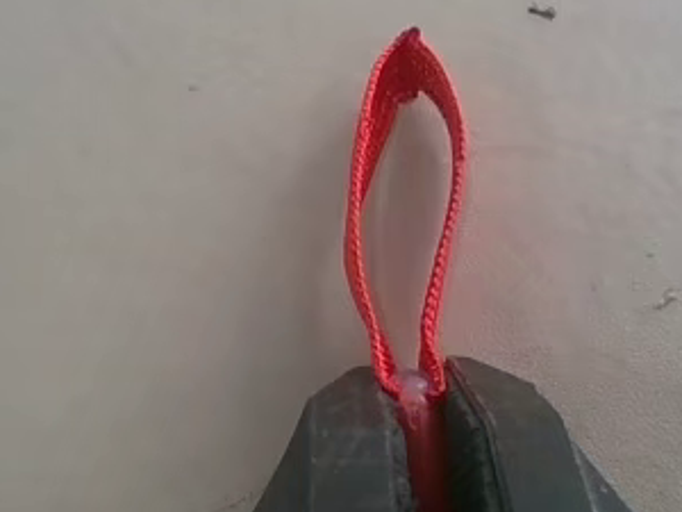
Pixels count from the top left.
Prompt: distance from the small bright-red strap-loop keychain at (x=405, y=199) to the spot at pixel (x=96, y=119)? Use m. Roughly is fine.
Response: around 0.04 m

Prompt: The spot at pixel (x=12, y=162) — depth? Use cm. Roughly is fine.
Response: around 12 cm

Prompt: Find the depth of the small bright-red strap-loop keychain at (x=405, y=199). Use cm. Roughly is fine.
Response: around 11 cm

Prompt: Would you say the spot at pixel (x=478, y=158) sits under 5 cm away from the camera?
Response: no

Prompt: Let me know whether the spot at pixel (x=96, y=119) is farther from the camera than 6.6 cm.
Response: yes

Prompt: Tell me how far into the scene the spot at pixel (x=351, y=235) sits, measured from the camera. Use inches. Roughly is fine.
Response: around 4 in

